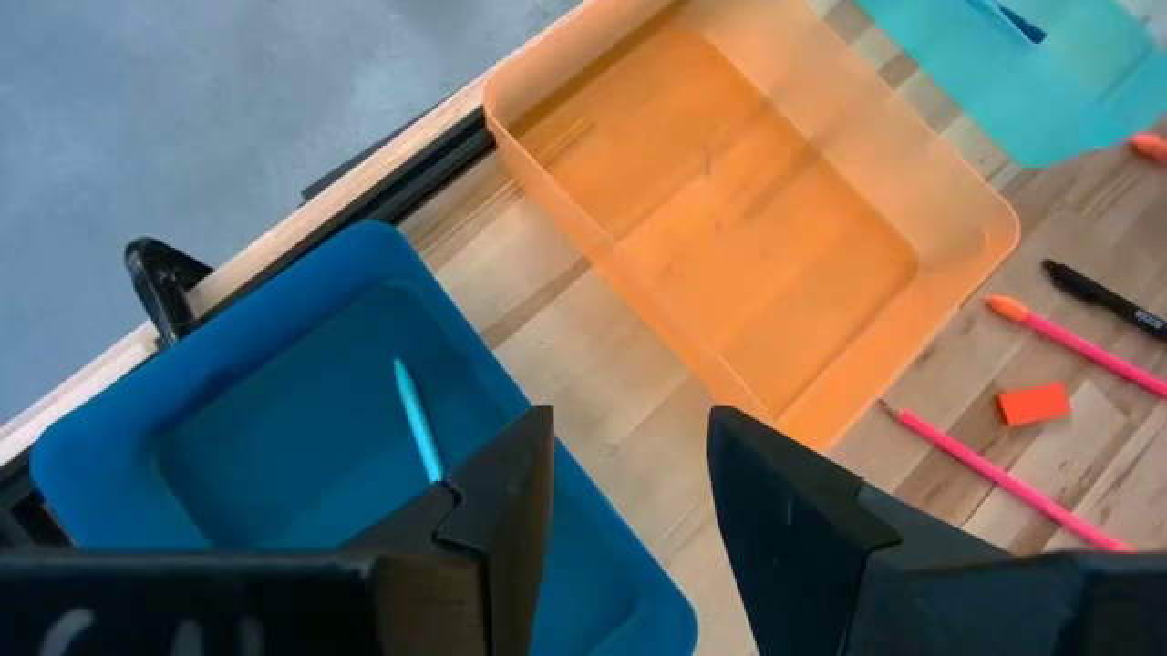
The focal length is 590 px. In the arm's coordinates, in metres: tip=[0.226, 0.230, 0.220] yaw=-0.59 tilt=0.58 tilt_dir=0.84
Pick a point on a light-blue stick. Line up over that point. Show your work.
Light-blue stick: at (420, 418)
Where the gripper would land: (577, 457)
Offset right in the image ≈ -0.084 m
Offset up in the image ≈ 0.022 m
Image right, in the arm's axes = (cos(yaw), sin(yaw)) = (cos(-0.59), sin(-0.59)) = (0.831, -0.556)
Image up, in the arm's axes = (-sin(yaw), cos(yaw)) = (0.556, 0.831)
Move = offset right × image right + offset up × image up = -0.084 × (0.831, -0.556) + 0.022 × (0.556, 0.831) = (-0.058, 0.065) m
Goal = tip + move = (0.226, 0.230) + (-0.058, 0.065) = (0.168, 0.295) m
Length of the move = √((-0.058)² + 0.065²) = 0.087 m
Lined up to begin with (within 0.02 m)? 0.087 ≥ 0.02, so no
